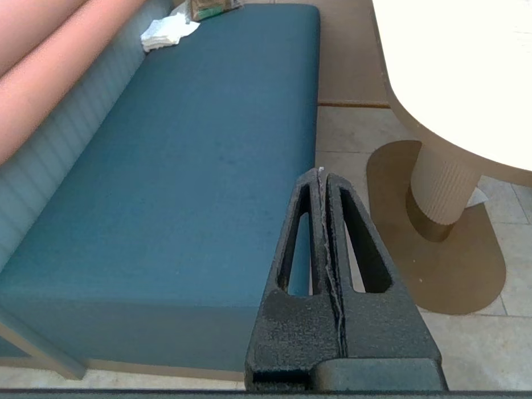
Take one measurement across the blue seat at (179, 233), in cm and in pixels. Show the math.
Actual size ≈ 117.2 cm
Edges: (95, 359), (318, 28)
Apparent size = √((318 − 95)² + (359 − 28)²) = 399 px
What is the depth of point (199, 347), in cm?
70.7
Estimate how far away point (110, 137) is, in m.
0.848
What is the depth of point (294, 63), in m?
1.066
